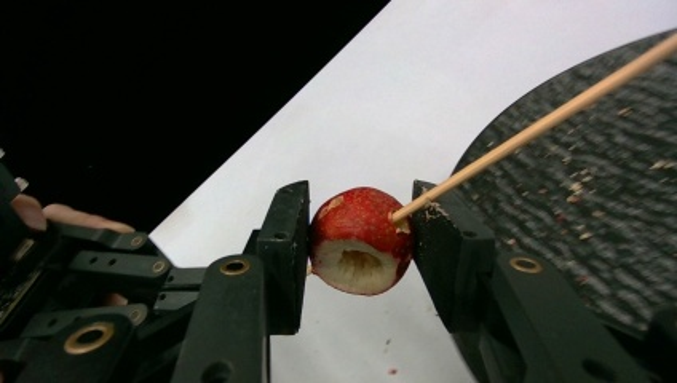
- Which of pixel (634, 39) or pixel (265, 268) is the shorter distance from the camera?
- pixel (265, 268)
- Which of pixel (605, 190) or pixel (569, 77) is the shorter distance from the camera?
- pixel (605, 190)
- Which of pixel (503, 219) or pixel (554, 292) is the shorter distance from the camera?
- pixel (554, 292)
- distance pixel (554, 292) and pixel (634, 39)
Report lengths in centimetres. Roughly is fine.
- Somewhere around 23 cm.
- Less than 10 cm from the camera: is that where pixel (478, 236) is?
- yes
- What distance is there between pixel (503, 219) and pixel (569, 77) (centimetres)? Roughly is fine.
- Close to 9 cm.
